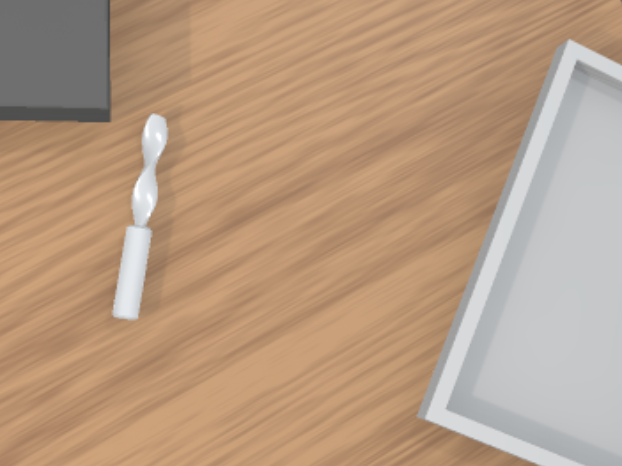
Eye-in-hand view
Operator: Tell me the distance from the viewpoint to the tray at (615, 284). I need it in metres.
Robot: 0.453
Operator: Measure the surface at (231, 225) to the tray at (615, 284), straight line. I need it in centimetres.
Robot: 16.8
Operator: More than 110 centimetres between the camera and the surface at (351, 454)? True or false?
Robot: False
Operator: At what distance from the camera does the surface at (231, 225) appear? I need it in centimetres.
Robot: 43.3
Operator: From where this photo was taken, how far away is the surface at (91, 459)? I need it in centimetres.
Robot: 41.5
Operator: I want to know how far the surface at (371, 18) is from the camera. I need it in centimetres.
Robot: 45.1
